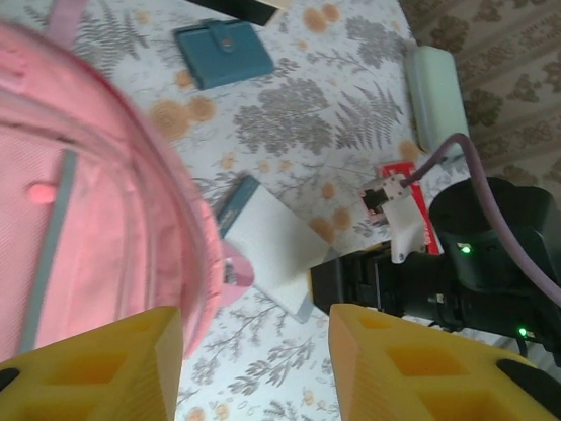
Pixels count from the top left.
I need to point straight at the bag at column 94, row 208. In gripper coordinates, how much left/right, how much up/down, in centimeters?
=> It's 12.2 cm to the left and 8.1 cm down in the gripper's frame.
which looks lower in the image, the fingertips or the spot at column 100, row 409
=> The spot at column 100, row 409 is lower in the image.
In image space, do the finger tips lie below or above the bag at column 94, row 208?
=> In the camera image, the finger tips are below the bag at column 94, row 208.
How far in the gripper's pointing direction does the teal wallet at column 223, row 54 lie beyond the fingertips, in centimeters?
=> 40.4 cm or so.
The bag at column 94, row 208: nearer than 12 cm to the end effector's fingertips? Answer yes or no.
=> no
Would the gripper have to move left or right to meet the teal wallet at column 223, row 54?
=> Looks like left.
